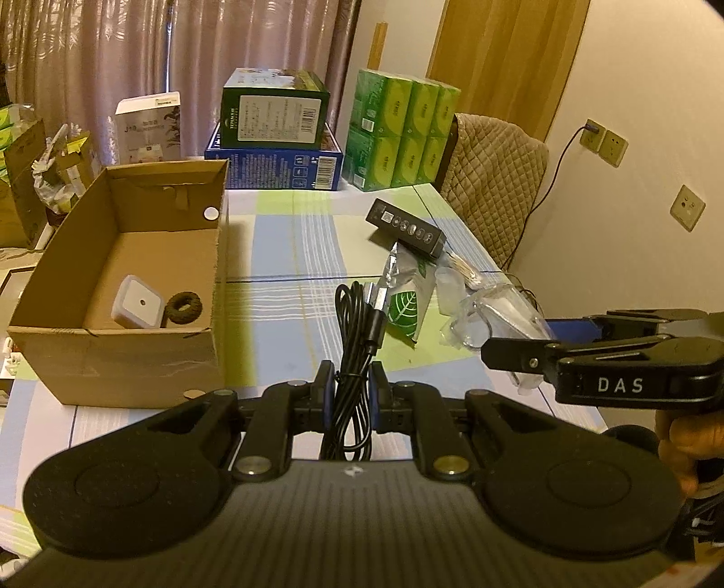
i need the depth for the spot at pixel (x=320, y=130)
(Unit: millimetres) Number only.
607

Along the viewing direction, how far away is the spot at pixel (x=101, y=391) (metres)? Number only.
0.254

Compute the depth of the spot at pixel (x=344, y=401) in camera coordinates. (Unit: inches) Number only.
5.0

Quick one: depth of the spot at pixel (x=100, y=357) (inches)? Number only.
8.8

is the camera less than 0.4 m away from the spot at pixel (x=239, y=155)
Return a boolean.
false

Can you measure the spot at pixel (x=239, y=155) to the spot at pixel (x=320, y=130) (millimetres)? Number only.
165

